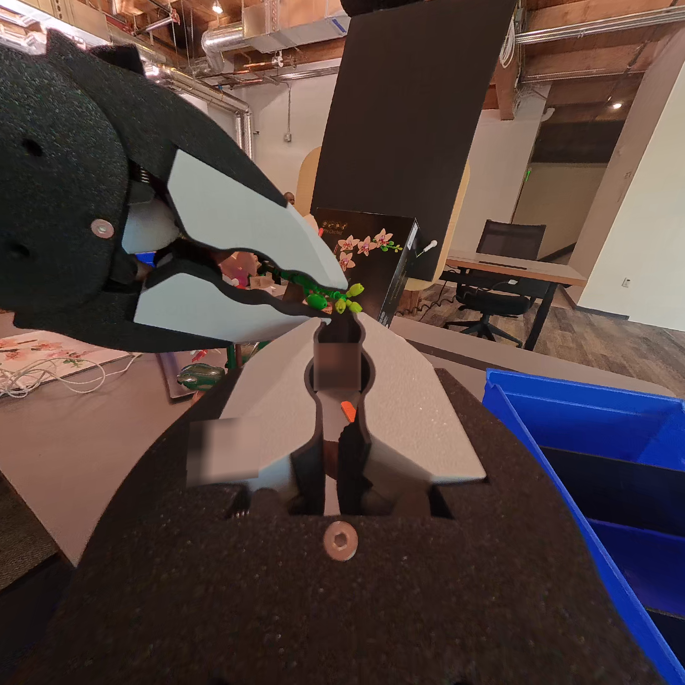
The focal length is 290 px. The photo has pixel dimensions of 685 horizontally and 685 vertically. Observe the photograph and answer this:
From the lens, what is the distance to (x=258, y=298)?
0.138 m

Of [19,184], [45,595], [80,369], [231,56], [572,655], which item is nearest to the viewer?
[572,655]

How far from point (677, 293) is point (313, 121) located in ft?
18.694

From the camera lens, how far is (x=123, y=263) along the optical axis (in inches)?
4.12

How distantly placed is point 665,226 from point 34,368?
5.244m

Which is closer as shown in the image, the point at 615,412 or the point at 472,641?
the point at 472,641

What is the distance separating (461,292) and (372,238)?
184.3cm

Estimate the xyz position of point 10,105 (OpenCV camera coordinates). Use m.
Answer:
(-0.085, -0.061, 0.074)

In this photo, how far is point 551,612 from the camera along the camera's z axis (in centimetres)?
4.2

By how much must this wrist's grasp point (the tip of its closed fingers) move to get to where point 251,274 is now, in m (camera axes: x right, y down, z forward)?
(-0.062, -0.036, 0.056)

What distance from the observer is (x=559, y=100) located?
15.836ft

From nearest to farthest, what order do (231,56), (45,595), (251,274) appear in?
1. (251,274)
2. (45,595)
3. (231,56)

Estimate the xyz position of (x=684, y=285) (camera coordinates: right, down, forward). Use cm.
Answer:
(400.9, -66.2, 336.6)

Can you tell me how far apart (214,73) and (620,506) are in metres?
6.183

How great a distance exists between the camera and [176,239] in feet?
0.418

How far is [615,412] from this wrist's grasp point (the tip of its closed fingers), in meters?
0.373

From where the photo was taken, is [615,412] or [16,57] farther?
[615,412]

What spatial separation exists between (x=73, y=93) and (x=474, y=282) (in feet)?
6.565

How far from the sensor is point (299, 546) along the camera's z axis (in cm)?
4.9

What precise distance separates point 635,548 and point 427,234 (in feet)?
1.484

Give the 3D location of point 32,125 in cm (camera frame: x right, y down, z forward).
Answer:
(-8.3, -5.8, 7.7)

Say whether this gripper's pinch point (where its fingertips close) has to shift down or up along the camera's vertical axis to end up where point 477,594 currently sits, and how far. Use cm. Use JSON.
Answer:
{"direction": "down", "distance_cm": 4.9}

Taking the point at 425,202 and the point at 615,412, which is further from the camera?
the point at 425,202

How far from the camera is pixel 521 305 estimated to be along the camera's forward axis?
2045mm

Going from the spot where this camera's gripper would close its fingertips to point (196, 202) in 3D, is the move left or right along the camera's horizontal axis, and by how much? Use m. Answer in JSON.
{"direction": "left", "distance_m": 0.051}

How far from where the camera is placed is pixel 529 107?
16.372ft

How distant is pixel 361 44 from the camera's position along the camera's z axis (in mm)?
529
